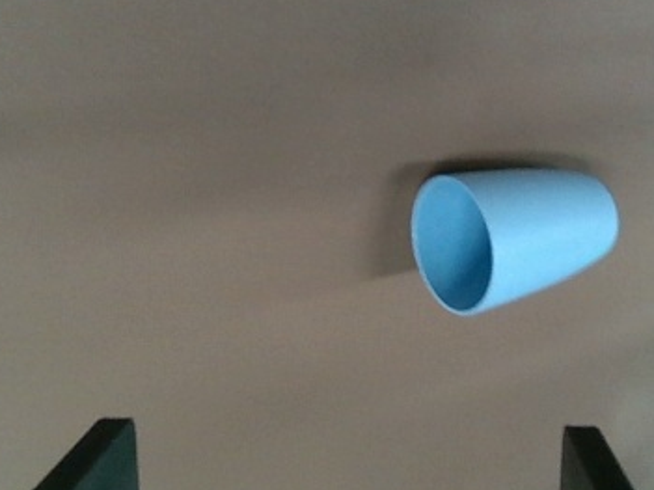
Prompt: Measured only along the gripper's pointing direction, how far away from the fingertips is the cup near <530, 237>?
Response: 223mm

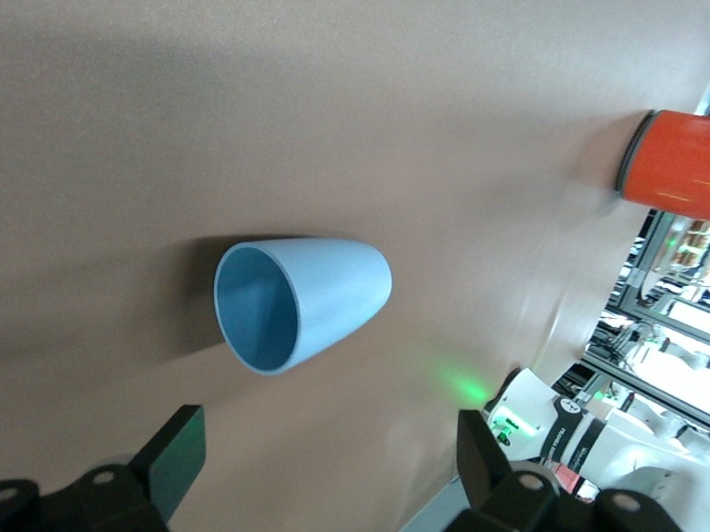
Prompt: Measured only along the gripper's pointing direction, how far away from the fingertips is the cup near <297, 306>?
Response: 67mm

